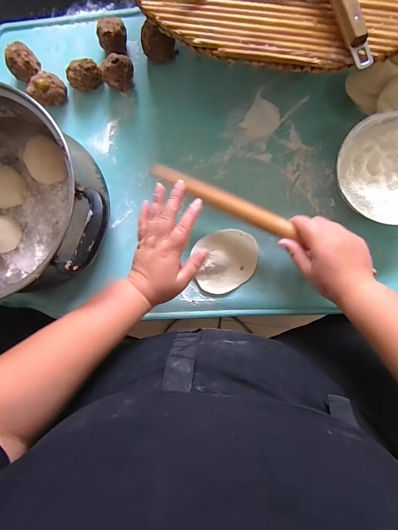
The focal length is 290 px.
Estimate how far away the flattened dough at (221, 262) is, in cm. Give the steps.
Edge pixels: (190, 254), (259, 254)
Physical size ≈ 10.2 cm
Size in the image = 259 - 190 = 69 px
Distance = focal length · physical size / size in the image = 290 · 10.2 / 69 = 42.9 cm
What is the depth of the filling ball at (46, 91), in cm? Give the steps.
Edge pixels: (32, 76), (65, 103)
Physical size ≈ 6.6 cm
Size in the image = √((65 - 32)² + (103 - 76)²) = 43 px
Distance = focal length · physical size / size in the image = 290 · 6.6 / 43 = 44.5 cm
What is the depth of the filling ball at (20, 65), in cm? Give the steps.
Edge pixels: (7, 46), (36, 74)
Physical size ≈ 6.4 cm
Size in the image = √((36 - 7)² + (74 - 46)²) = 40 px
Distance = focal length · physical size / size in the image = 290 · 6.4 / 40 = 46.4 cm
